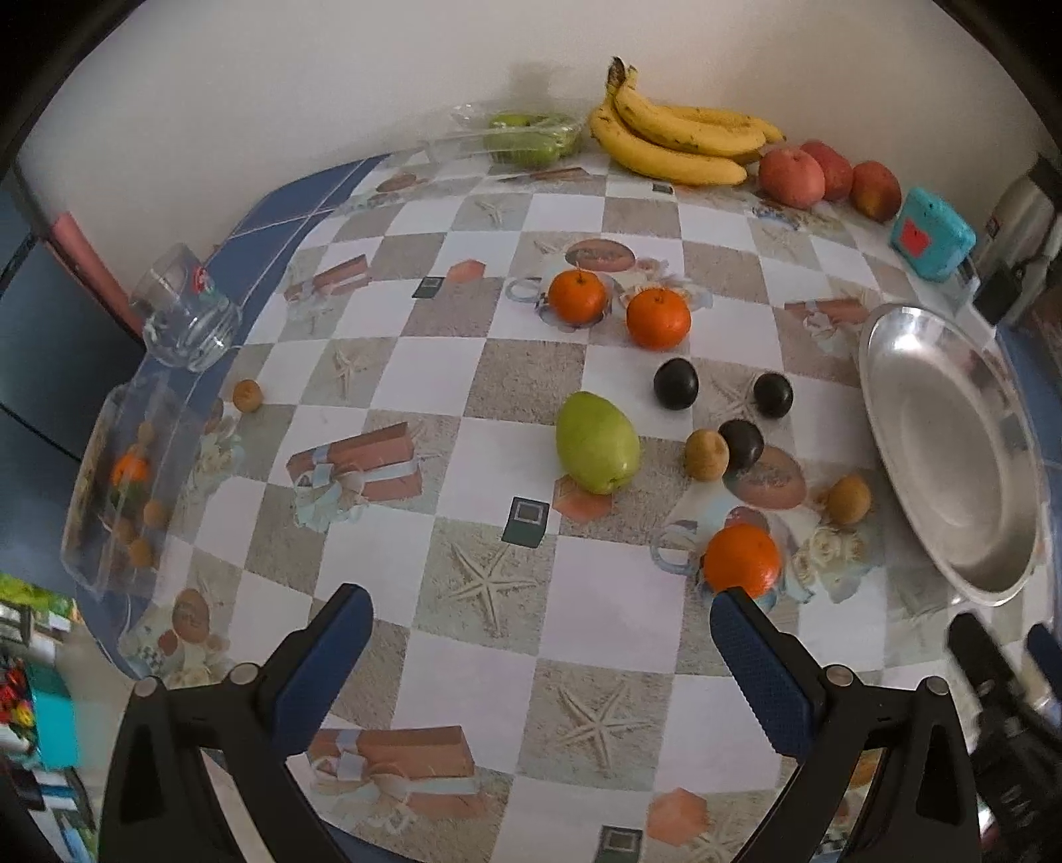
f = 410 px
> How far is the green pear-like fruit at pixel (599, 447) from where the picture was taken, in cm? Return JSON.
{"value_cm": 18.6}
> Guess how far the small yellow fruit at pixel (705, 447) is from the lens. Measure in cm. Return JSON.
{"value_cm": 19.3}
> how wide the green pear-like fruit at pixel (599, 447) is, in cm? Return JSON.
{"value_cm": 4.9}
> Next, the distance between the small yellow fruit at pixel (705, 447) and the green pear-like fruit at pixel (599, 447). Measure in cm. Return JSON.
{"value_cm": 5.7}
